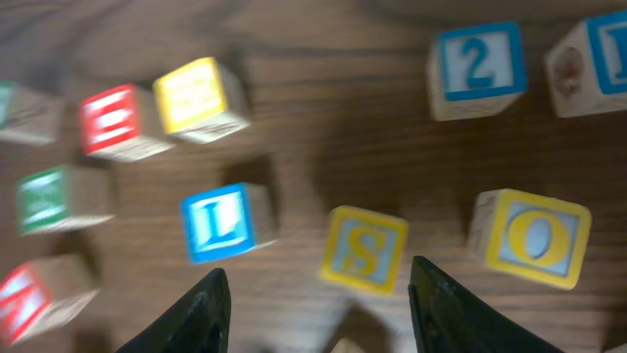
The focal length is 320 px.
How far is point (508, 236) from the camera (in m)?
0.12
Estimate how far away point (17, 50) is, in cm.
22.9
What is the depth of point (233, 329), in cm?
16.8
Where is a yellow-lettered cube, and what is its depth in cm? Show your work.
Position in the image: (368, 233)
Edge pixels: (354, 287), (371, 212)
Size in pixels = sqrt((371 - 354)^2 + (287 - 212)^2) = 77 px
Actual size ≈ 3.1 cm
Depth = focal length * actual size / size in pixels = 320 * 3.1 / 77 = 12.9 cm
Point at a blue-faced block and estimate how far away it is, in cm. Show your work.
Position in the image: (227, 214)
Edge pixels: (186, 231), (271, 210)
Size in pixels = sqrt((271 - 186)^2 + (231 - 210)^2) = 88 px
Actual size ≈ 4.1 cm
Depth = focal length * actual size / size in pixels = 320 * 4.1 / 88 = 14.9 cm
